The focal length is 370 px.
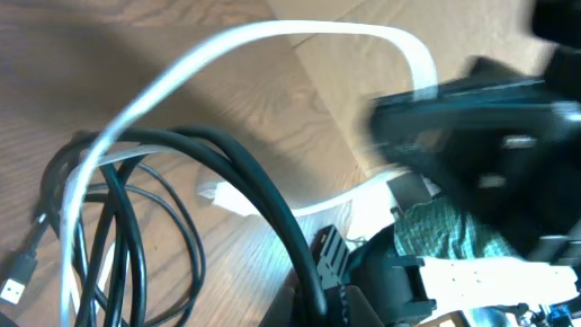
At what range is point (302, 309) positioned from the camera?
8.0 centimetres

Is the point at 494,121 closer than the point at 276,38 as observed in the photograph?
Yes

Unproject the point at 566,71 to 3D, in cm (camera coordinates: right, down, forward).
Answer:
(12.3, -4.1, 15.4)

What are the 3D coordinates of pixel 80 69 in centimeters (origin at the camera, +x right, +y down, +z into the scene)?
(-19.9, -8.9, 36.4)

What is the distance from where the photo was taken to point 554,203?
0.488 feet

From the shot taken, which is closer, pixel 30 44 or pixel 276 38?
pixel 30 44

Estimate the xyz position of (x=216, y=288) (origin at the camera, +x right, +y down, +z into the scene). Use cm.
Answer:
(-7.7, 13.0, 38.5)

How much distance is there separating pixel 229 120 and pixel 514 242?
0.44 metres

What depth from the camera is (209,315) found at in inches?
14.29

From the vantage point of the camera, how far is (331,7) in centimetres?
84.4

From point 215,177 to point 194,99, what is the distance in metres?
0.11

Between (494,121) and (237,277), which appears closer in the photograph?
(494,121)

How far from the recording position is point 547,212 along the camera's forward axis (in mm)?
150

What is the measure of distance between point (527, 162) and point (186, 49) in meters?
0.48

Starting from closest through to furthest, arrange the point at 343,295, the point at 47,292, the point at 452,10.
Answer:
1. the point at 343,295
2. the point at 47,292
3. the point at 452,10

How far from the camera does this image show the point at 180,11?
55.6 cm

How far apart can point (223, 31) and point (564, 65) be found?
571 millimetres

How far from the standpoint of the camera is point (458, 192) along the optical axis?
158 mm

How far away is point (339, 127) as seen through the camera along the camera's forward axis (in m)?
0.94

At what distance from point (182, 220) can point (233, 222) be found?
78mm

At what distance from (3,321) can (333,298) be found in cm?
24.8

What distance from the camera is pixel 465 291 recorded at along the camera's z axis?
0.38m

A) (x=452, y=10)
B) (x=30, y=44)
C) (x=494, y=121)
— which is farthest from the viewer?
(x=452, y=10)
